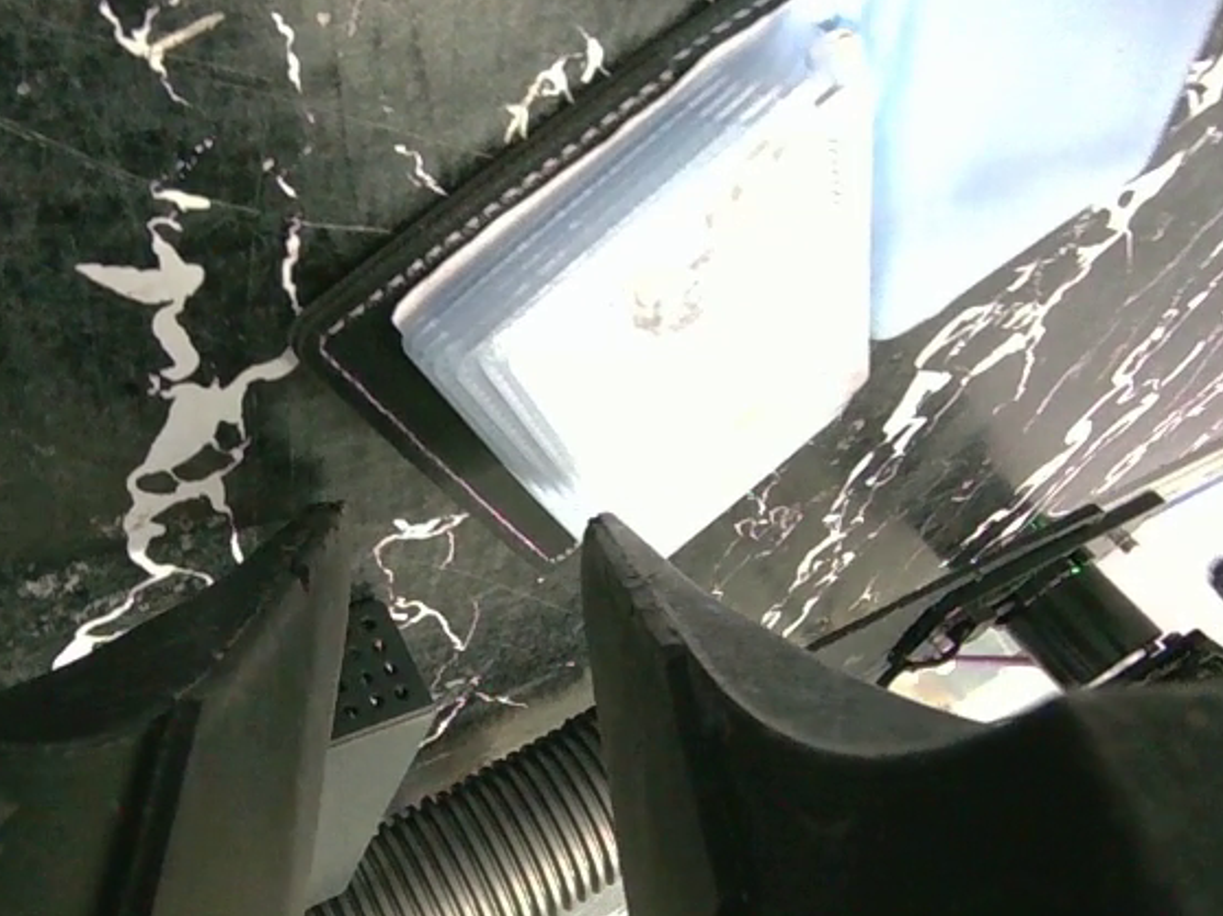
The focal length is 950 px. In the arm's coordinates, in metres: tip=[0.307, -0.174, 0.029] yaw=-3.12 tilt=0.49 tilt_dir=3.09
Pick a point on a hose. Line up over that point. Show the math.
Hose: pixel (496, 853)
Spot straight below the gripper: (432, 477)
Gap right in the image ≈ 0.000 m
Gap up in the image ≈ -0.150 m
Image right, in the arm's axes = (cos(yaw), sin(yaw)) = (cos(-3.12), sin(-3.12)) = (-1.000, -0.022)
Image up, in the arm's axes = (-sin(yaw), cos(yaw)) = (0.022, -1.000)
Move = gap right * image right + gap up * image up = 0.000 * (-1.000, -0.022) + (-0.150) * (0.022, -1.000) = (-0.003, 0.150) m
Target = tip + move = (0.307, -0.174) + (-0.003, 0.150) = (0.304, -0.024) m
Distance to move = sqrt((-0.003)^2 + 0.150^2) = 0.150 m
Lined up already (within 0.02 m)? 0.150 >= 0.02, so no
